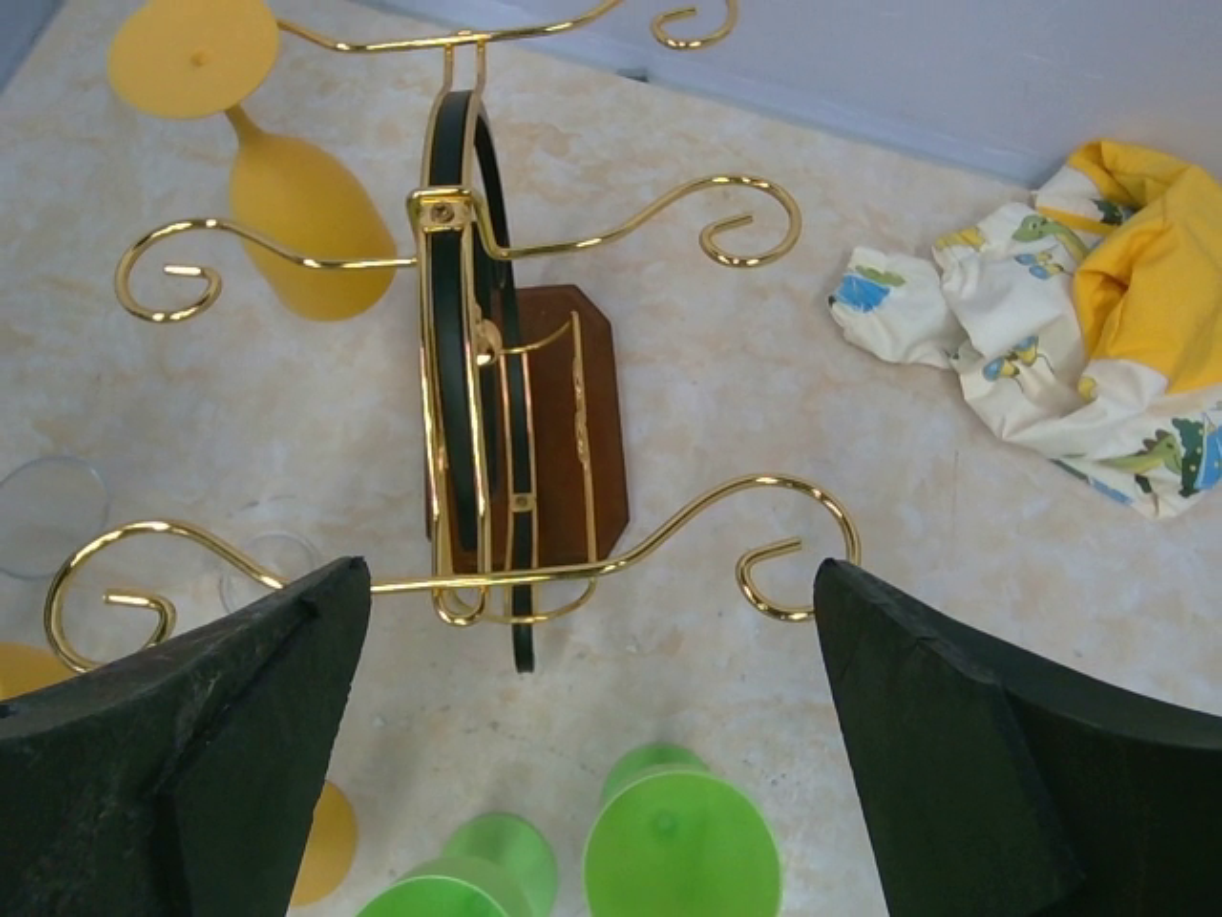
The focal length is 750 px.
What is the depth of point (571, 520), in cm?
50.2
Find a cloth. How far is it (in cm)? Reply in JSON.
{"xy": [1072, 306], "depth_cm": 48.5}
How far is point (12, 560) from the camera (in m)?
0.52
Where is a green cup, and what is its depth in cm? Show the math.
Position in the image: (680, 845)
Edges: (592, 831), (768, 831)
Span in the image = 768 - 592 = 176 px
Real span ~ 7.5 cm
Distance from the camera = focal length * real span / span in the image = 750 * 7.5 / 176 = 32.0 cm
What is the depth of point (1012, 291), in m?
0.49
